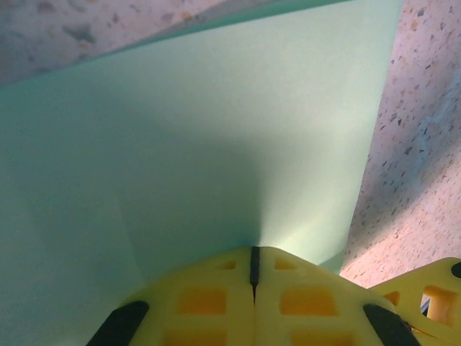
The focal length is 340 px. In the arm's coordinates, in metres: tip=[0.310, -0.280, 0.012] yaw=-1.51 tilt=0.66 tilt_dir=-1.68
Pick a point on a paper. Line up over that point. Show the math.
Paper: at (129, 165)
Where the gripper would land: (251, 261)
Error right in the picture ≈ -0.025 m
Error up in the picture ≈ 0.046 m
Picture right, in the arm's axes = (cos(yaw), sin(yaw)) = (cos(-1.51), sin(-1.51)) = (0.061, -0.998)
Picture up, in the arm's axes = (-sin(yaw), cos(yaw)) = (0.998, 0.061)
Move = error right × picture right + error up × picture up = -0.025 × (0.061, -0.998) + 0.046 × (0.998, 0.061) = (0.044, 0.028) m
Target = tip + move = (0.310, -0.280) + (0.044, 0.028) = (0.354, -0.252) m
Distance to move = √(0.044² + 0.028²) = 0.052 m
Already lined up (within 0.02 m)? 0.052 ≥ 0.02, so no
